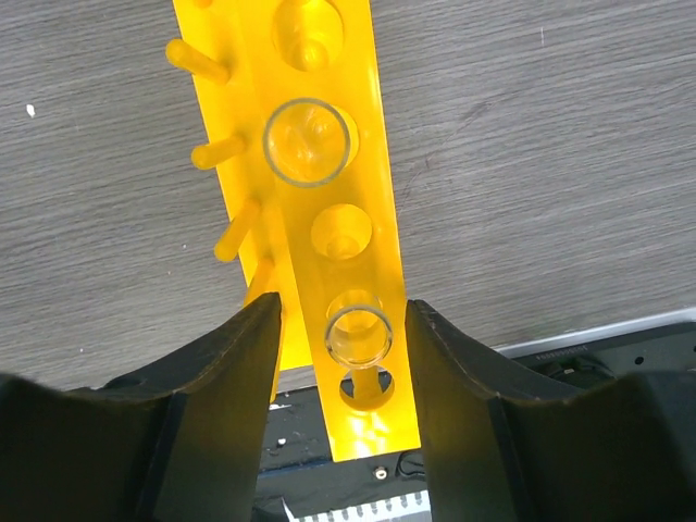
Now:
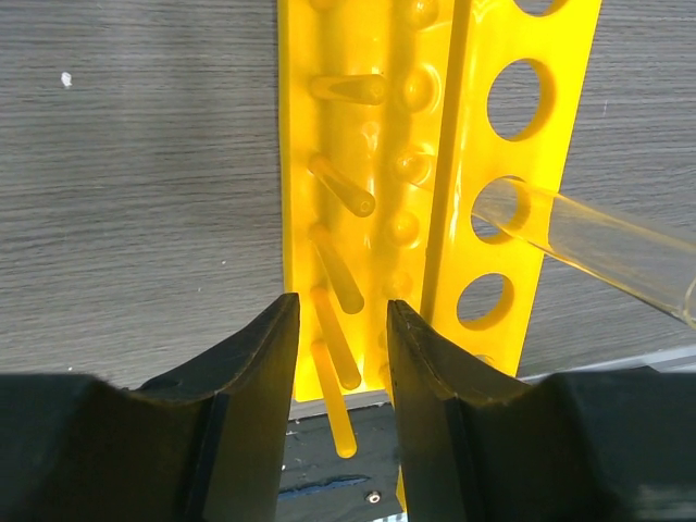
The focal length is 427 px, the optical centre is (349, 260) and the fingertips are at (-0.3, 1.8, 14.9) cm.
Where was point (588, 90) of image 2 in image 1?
[516, 21]
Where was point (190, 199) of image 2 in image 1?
[144, 193]
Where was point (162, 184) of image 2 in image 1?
[119, 183]
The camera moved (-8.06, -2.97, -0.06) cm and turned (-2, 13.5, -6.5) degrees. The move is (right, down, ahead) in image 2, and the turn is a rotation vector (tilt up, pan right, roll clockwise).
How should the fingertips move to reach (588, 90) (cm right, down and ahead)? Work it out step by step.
Same point in image 1: (516, 21)
Lens distortion: small
Without the rotation = (516, 21) rotated by (2, -13.5, 6.5) degrees = (435, 32)
Disparity in x = 435 - 588 = -153 px
Pixels from centre = 435 - 349 = 86 px
Depth = (focal length * move right - pixels from centre * move ahead) / disparity = (427 * (-8.06) - 86 * (-0.06)) / (-153) = (-3441.62 - (-5.16)) / (-153) = -3436.46 / (-153) = 22.5 cm
Right of the camera: about 12.8 cm
Down from the camera: about -9.0 cm
From the fingertips = (right, down, depth) - fingertips = (12.8, -9.0, 22.5) - (-0.3, 1.8, 14.9) = (13.1, -10.8, 7.6) cm
Between the fingers? no
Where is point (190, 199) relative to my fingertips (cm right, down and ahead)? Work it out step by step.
Same point in image 1: (144, 193)
Lens distortion: small
Without the rotation = (144, 193) rotated by (2, -13.5, 6.5) degrees = (11, 133)
Disparity in x = 11 - 190 = -179 px
Pixels from centre = 11 - 349 = -338 px
Depth = (focal length * move right - pixels from centre * move ahead) / disparity = (427 * (-8.06) - (-338) * (-0.06)) / (-179) = (-3441.62 - 20.28) / (-179) = -3461.9 / (-179) = 19.3 cm
Right of the camera = (x - centre x) * depth / focal length = (190 - 349) * 19.3 / 427 = -7.2 cm
Down from the camera = (y - centre y) * depth / focal length = (199 - 260) * 19.3 / 427 = -2.8 cm
From the fingertips = (right, down, depth) - fingertips = (-7.2, -2.8, 19.3) - (-0.3, 1.8, 14.9) = (-6.9, -4.6, 4.4) cm
Between the fingers? no
